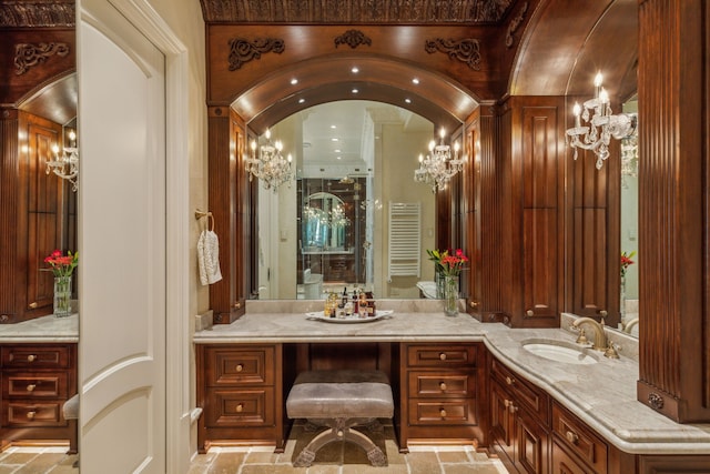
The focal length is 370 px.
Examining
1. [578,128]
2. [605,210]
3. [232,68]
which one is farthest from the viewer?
[232,68]

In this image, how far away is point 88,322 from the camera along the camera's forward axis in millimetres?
1557

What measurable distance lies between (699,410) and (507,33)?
2.39 m

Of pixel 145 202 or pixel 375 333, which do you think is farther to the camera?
pixel 375 333

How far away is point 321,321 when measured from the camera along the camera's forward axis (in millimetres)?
2883

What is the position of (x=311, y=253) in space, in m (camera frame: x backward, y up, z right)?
(-3.36, -0.15, -0.40)

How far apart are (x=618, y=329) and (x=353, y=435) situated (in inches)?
68.7

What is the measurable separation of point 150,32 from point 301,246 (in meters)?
1.91

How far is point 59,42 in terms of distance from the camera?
1.25 m

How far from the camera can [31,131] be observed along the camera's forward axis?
1.08m

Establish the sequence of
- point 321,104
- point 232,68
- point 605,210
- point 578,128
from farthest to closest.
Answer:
point 321,104 > point 232,68 > point 605,210 > point 578,128

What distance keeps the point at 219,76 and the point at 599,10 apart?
8.24 feet

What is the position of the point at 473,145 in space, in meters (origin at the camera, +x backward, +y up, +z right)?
(-2.97, 0.73, 0.95)

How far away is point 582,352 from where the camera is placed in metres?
2.12

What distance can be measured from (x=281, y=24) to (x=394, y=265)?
2.14m

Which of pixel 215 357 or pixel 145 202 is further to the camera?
pixel 215 357

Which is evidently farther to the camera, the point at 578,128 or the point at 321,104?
the point at 321,104

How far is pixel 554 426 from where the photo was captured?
1724 mm

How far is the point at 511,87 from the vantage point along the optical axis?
2576mm

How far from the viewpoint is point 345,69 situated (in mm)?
2922

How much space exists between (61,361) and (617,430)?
196cm

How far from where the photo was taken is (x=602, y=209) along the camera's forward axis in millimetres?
2324

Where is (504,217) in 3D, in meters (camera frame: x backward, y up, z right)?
(-2.71, 0.15, 1.09)
